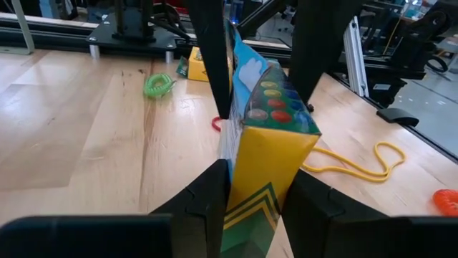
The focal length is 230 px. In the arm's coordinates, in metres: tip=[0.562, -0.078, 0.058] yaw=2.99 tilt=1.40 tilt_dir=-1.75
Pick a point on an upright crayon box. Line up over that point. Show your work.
Upright crayon box: at (268, 146)
Spot straight below the gripper: (252, 171)
Gap right in the image ~ -0.001 m
Gap up in the image ~ -0.023 m, ignoring height (the point only appears above the landing spot because of the viewpoint)
Image right, in the arm's axes = (cos(yaw), sin(yaw)) = (cos(2.99), sin(2.99)) = (-0.989, 0.151)
Image up, in the arm's axes = (-sin(yaw), cos(yaw)) = (-0.151, -0.989)
Move = gap right * image right + gap up * image up = -0.001 * (-0.989, 0.151) + (-0.023) * (-0.151, -0.989) = (0.004, 0.023) m
New position = tip + move = (0.562, -0.078) + (0.004, 0.023) = (0.566, -0.055) m
Distance to move = sqrt(0.004**2 + 0.023**2) = 0.023 m
Lined up before the move (within 0.02 m)? 0.023 >= 0.02, so no
